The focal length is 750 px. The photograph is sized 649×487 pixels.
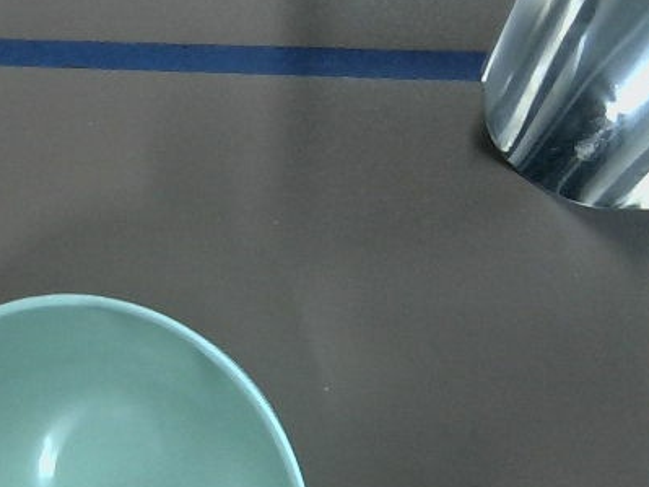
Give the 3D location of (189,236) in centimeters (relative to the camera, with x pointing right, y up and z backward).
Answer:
(-4.4, 0.2, -24.2)

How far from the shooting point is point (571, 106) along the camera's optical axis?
22.1cm

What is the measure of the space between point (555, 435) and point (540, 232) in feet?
0.203

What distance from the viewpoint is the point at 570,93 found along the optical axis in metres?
0.219

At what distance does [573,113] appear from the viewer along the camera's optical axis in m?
0.222

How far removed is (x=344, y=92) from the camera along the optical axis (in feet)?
0.785

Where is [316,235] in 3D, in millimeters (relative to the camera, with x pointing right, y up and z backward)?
(-3, 3, -240)

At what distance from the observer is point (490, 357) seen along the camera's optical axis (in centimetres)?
23.6

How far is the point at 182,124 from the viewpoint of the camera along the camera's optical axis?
24.2 cm

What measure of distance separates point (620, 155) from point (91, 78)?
0.550ft

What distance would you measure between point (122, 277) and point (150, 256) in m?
0.012

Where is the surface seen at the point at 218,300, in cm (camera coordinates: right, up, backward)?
(-3.4, -1.8, -24.2)

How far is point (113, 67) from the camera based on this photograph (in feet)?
0.801

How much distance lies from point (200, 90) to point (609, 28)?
4.85 inches

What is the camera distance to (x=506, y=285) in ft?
0.774

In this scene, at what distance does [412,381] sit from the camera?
0.237m

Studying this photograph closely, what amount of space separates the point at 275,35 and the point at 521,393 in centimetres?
13.6

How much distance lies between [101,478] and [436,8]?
0.187 meters
